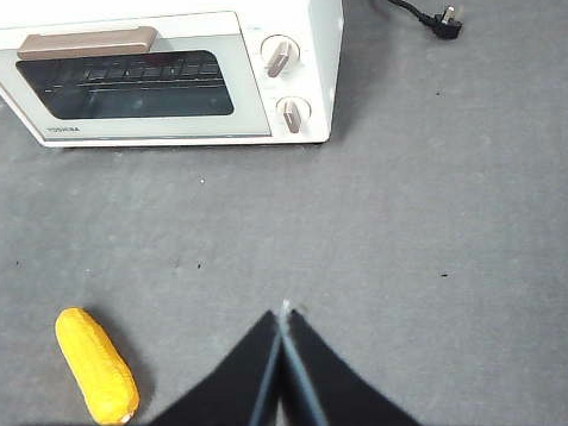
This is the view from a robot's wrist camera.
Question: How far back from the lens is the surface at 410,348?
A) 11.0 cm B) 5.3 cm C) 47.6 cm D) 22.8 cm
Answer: C) 47.6 cm

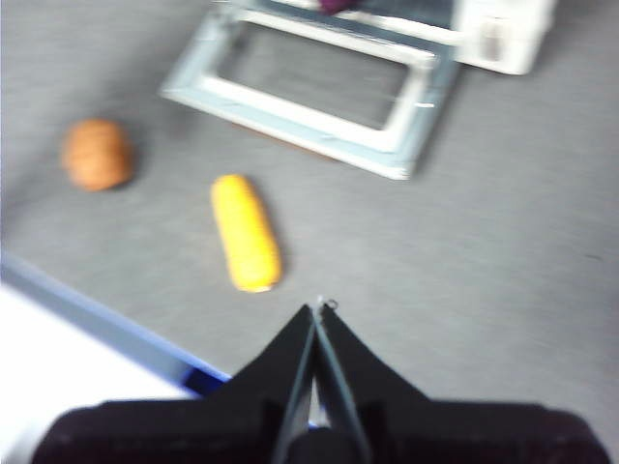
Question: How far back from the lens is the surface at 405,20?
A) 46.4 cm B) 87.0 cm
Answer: A) 46.4 cm

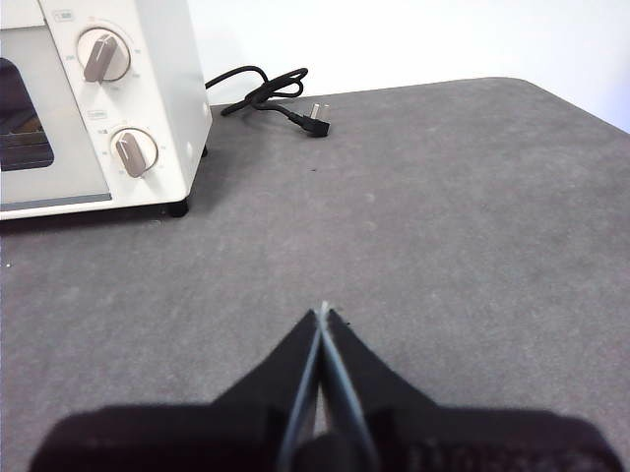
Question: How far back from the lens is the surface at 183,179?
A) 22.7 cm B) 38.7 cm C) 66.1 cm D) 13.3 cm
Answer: B) 38.7 cm

